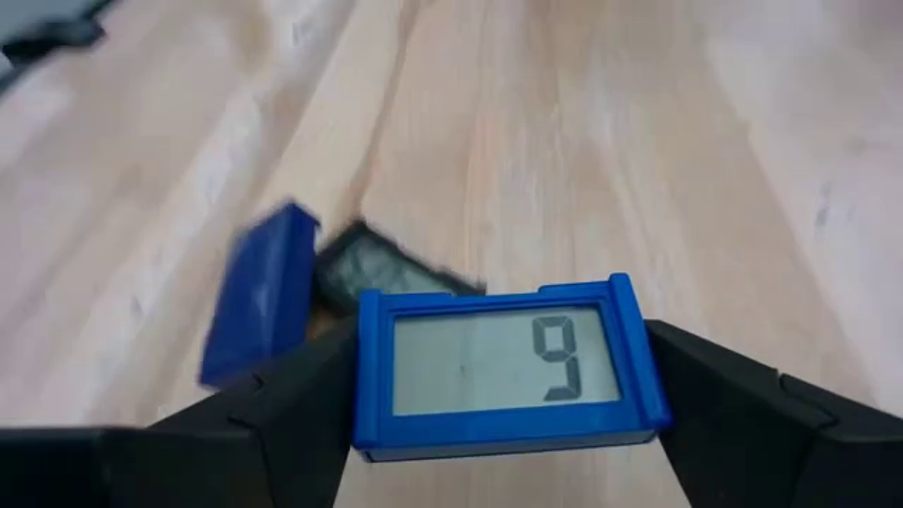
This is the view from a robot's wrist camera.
- Which vertical edge of the frame is not the closest one to the blue case at pixel [625, 421], right or left?
- Left
- Suppose the arm on whichever side of the frame is closer handles the blue case at pixel [625, 421]. Is that the left-side arm?
- No
